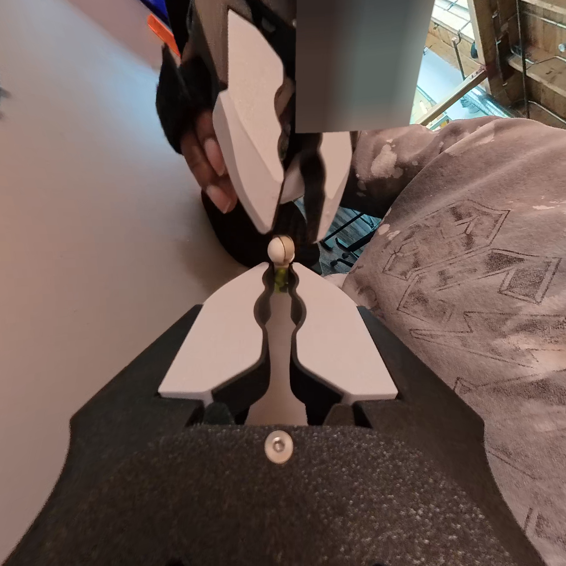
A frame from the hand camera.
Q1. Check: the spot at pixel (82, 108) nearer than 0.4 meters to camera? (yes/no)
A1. Yes

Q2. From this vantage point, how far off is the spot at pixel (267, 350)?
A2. 0.076 meters

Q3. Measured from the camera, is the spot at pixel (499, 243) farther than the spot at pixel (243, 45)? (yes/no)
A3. Yes

